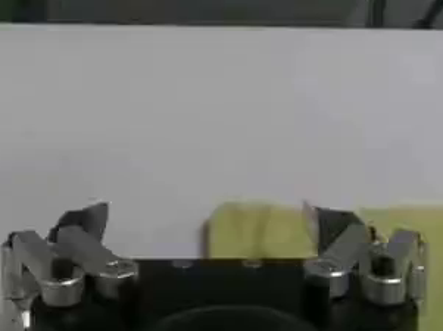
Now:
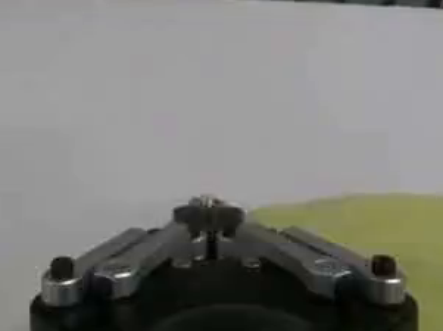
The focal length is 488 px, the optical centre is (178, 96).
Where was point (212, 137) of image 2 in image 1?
[260, 156]
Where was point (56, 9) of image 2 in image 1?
[112, 43]
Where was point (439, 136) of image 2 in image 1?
out of view
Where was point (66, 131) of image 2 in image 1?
[130, 153]
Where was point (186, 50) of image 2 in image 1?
[232, 78]
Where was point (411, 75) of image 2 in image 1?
out of view
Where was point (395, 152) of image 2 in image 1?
[429, 168]
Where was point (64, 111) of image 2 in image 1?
[126, 135]
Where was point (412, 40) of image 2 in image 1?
out of view
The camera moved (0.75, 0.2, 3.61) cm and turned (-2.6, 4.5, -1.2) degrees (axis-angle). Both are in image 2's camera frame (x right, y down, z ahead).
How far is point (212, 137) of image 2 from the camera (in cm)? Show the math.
In image 1: (260, 156)
Lens distortion: small
Corrected for the turn = (260, 156) rotated by (2.6, -4.5, 1.2) degrees = (220, 134)
Shift in x = 220 - 212 = 8 px, too small to triangulate
Depth ~ 27.8 cm
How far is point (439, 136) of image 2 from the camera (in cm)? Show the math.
In image 1: out of view, so can't triangulate
Depth ~ 29.0 cm
